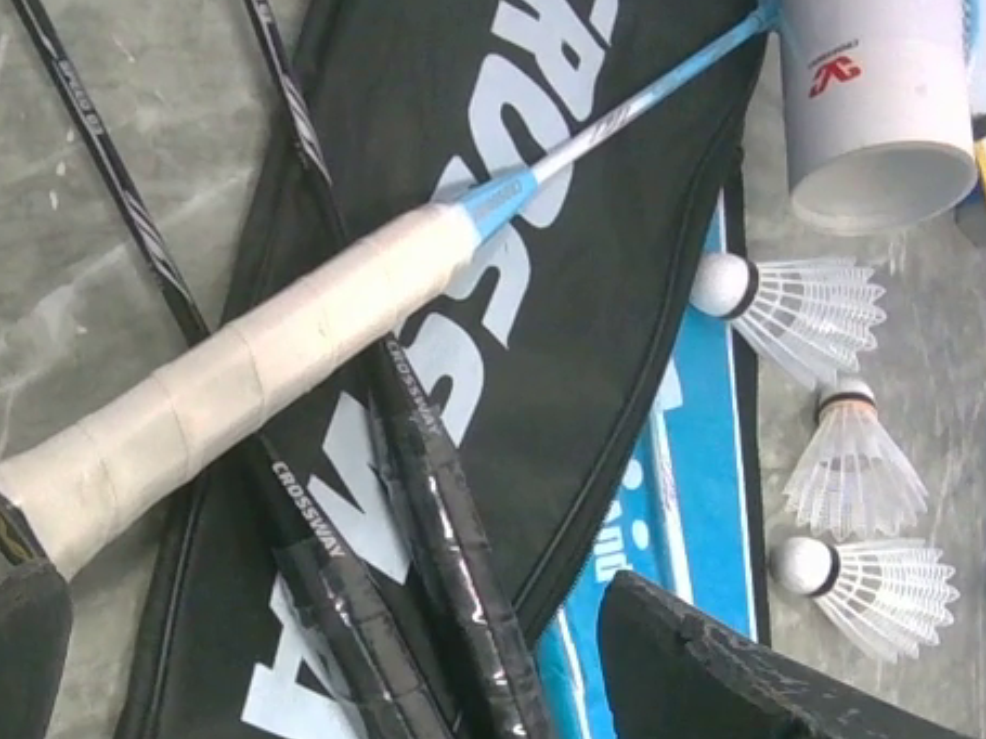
Q: To look directly at the shuttlecock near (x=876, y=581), should a person sharing the camera's viewpoint turn left or right?
A: right
Q: Before grasping, the arm should get the shuttlecock into the image centre. Should the camera yaw left or right?
A: right
Q: Sweeping upward from the bottom border of the picture, would the shuttlecock be reached after the white cardboard tube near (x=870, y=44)?
A: no
